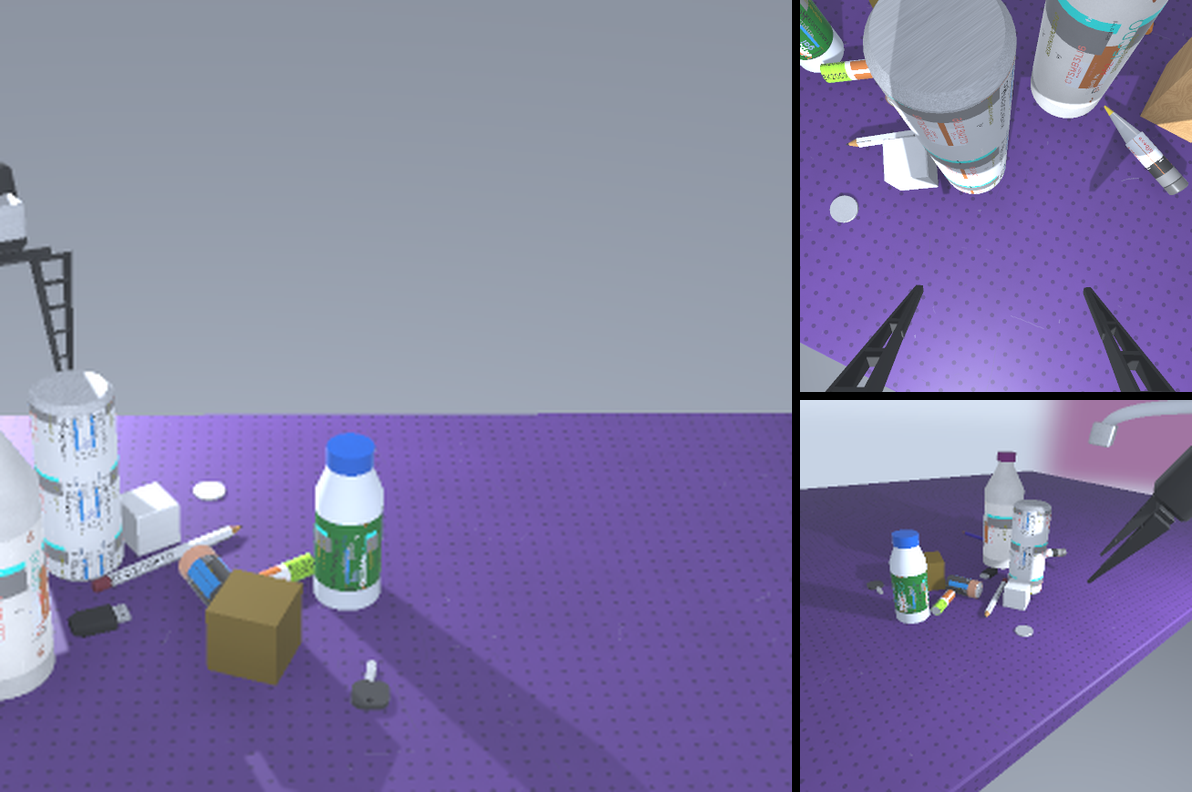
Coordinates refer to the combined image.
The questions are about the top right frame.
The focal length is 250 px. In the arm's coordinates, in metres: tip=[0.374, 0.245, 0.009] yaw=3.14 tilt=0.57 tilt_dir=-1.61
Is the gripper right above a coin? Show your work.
Coin: at (844, 209)
Going straight down, the gripper lands at: (1001, 278)
Offset right in the picture ≈ -0.132 m
Offset up in the picture ≈ 0.057 m
Picture right, in the arm's axes = (cos(yaw), sin(yaw)) = (cos(3.14), sin(3.14)) = (-1.000, 0.002)
Picture up, in the arm's axes = (-sin(yaw), cos(yaw)) = (-0.002, -1.000)
Move = offset right · picture right + offset up · picture up = -0.132 · (-1.000, 0.002) + 0.057 · (-0.002, -1.000) = (0.132, -0.057) m
Goal = tip + move = (0.374, 0.245) + (0.132, -0.057) = (0.506, 0.188) m
Length of the move = √(0.132² + (-0.057)²) = 0.144 m
Lined up (within 0.02 m)? 0.144 ≥ 0.02, so no
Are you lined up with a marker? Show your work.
Marker: at (1149, 155)
Going straight down, the gripper lands at: (1001, 278)
Offset right in the picture ≈ 0.121 m
Offset up in the picture ≈ 0.102 m
Picture right, in the arm's axes = (cos(yaw), sin(yaw)) = (cos(3.14), sin(3.14)) = (-1.000, 0.002)
Picture up, in the arm's axes = (-sin(yaw), cos(yaw)) = (-0.002, -1.000)
Move = offset right · picture right + offset up · picture up = 0.121 · (-1.000, 0.002) + 0.102 · (-0.002, -1.000) = (-0.121, -0.102) m
Goal = tip + move = (0.374, 0.245) + (-0.121, -0.102) = (0.253, 0.143) m
Length of the move = √((-0.121)² + (-0.102)²) = 0.158 m
Lined up (within 0.02 m)? 0.158 ≥ 0.02, so no
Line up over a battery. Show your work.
Battery: at (845, 71)
Going straight down, the gripper lands at: (1001, 278)
Offset right in the picture ≈ -0.134 m
Offset up in the picture ≈ 0.173 m
Picture right, in the arm's axes = (cos(yaw), sin(yaw)) = (cos(3.14), sin(3.14)) = (-1.000, 0.002)
Picture up, in the arm's axes = (-sin(yaw), cos(yaw)) = (-0.002, -1.000)
Move = offset right · picture right + offset up · picture up = -0.134 · (-1.000, 0.002) + 0.173 · (-0.002, -1.000) = (0.134, -0.173) m
Goal = tip + move = (0.374, 0.245) + (0.134, -0.173) = (0.508, 0.072) m
Length of the move = √(0.134² + (-0.173)²) = 0.219 m
Lined up to begin with (within 0.02 m)? 0.219 ≥ 0.02, so no
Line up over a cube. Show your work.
Cube: at (908, 164)
Going straight down, the gripper lands at: (1001, 278)
Offset right in the picture ≈ -0.069 m
Offset up in the picture ≈ 0.086 m
Picture right, in the arm's axes = (cos(yaw), sin(yaw)) = (cos(3.14), sin(3.14)) = (-1.000, 0.002)
Picture up, in the arm's axes = (-sin(yaw), cos(yaw)) = (-0.002, -1.000)
Move = offset right · picture right + offset up · picture up = -0.069 · (-1.000, 0.002) + 0.086 · (-0.002, -1.000) = (0.069, -0.086) m
Goal = tip + move = (0.374, 0.245) + (0.069, -0.086) = (0.443, 0.159) m
Length of the move = √(0.069² + (-0.086)²) = 0.110 m
Lined up to begin with (within 0.02 m)? 0.110 ≥ 0.02, so no
